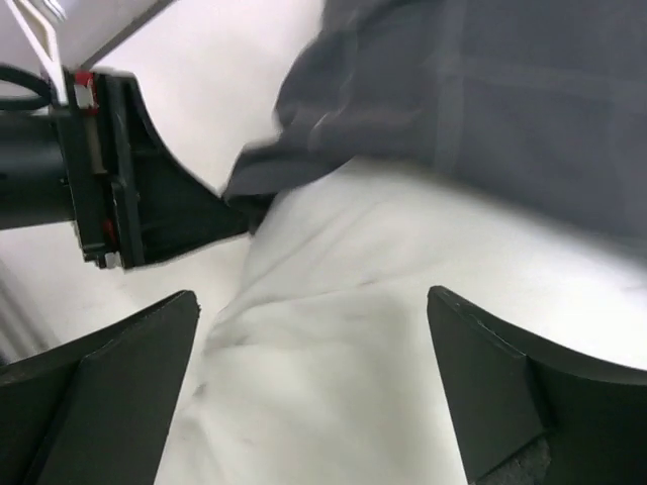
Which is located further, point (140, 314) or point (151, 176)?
point (151, 176)

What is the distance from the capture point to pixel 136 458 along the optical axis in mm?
101

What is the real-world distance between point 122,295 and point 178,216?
0.686 ft

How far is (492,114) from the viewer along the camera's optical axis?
7.88 inches

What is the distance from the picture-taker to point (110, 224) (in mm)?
203

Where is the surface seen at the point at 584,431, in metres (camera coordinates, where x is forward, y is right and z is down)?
(0.059, 0.039, 0.028)

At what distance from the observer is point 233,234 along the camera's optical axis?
27.0cm

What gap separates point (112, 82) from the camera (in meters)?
0.182

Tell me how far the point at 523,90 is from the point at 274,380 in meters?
0.197

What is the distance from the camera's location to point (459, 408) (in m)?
0.116

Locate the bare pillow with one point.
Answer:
(334, 333)

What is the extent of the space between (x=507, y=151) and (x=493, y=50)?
0.193 ft

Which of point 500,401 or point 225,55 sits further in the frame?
point 225,55

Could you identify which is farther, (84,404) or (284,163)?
(284,163)

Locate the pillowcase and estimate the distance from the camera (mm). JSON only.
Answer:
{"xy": [485, 102], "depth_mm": 202}

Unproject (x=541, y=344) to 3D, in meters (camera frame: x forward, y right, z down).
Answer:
(0.090, 0.049, 0.022)

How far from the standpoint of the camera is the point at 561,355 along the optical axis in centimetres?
8.3

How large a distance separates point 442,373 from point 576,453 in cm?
7.1

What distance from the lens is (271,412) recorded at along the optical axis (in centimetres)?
20.6
